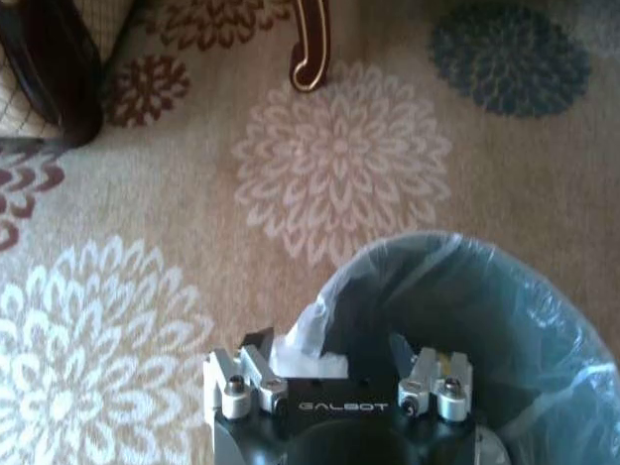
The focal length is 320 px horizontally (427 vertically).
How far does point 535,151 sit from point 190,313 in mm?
704

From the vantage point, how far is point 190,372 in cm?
49.0

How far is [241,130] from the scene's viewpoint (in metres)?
0.726

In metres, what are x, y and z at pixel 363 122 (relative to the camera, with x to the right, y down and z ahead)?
(0.120, -0.184, 0.712)

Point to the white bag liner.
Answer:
(318,331)

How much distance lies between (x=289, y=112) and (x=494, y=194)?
45.0 cm

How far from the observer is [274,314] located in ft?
1.718

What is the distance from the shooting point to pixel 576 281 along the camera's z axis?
515 millimetres

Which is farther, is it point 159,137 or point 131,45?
point 131,45

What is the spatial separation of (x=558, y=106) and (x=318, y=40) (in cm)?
54.2

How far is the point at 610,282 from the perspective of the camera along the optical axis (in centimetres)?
51.1

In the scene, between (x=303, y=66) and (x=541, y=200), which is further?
(x=303, y=66)

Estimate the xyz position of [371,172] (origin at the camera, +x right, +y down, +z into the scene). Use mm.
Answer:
(125, -92, 647)

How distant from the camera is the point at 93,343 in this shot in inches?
20.49

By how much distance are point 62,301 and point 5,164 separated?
13.85 inches

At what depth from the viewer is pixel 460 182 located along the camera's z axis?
0.620 metres

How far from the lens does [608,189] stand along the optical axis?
59.1 cm
